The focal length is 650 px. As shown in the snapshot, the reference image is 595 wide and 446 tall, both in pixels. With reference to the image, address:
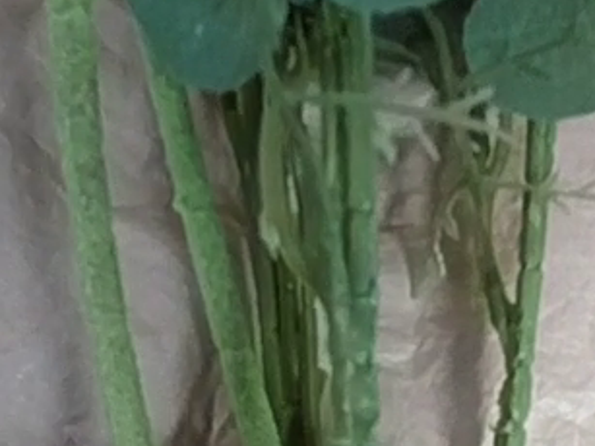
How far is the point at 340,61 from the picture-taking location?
0.091 m

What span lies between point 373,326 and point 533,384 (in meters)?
0.049

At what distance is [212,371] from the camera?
0.119 metres

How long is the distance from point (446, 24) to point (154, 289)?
76mm

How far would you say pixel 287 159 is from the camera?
0.097 meters

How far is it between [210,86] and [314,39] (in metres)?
0.019

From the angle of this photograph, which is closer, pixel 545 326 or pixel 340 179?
pixel 340 179

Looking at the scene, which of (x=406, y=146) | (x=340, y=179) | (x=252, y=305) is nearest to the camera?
(x=340, y=179)

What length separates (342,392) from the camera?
0.090 meters

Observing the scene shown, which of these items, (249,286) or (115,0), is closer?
(249,286)

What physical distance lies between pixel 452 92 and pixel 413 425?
0.064 meters

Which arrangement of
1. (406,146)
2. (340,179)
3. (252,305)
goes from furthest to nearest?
1. (406,146)
2. (252,305)
3. (340,179)

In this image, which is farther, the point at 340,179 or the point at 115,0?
the point at 115,0

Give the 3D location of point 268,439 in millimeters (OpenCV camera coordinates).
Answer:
(-5, 36, 105)

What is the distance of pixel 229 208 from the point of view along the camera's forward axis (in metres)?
0.122

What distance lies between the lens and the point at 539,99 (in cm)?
11.2

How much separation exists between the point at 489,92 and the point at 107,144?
0.079 metres

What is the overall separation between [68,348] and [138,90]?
0.189ft

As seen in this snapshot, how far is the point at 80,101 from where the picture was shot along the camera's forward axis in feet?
0.329

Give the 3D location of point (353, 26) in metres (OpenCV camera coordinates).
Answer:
(0.008, -0.028, 0.090)

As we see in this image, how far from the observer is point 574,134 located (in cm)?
14.5

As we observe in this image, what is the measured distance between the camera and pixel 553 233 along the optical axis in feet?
0.440

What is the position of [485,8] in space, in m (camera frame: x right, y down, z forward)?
(0.033, -0.038, 0.108)
